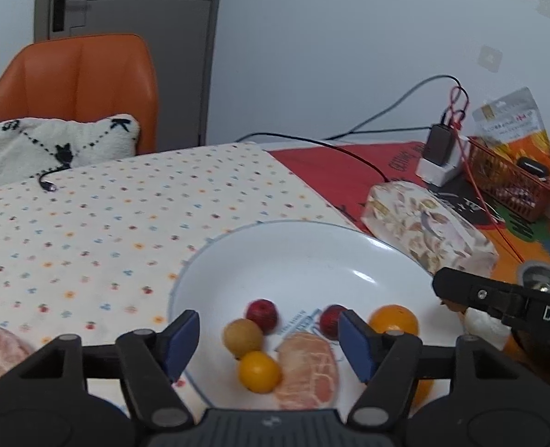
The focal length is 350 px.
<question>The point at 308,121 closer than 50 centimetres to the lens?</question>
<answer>no</answer>
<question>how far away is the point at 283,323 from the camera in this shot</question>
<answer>About 24.5 centimetres from the camera.</answer>
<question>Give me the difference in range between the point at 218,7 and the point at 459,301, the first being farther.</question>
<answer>128.2 centimetres behind.</answer>
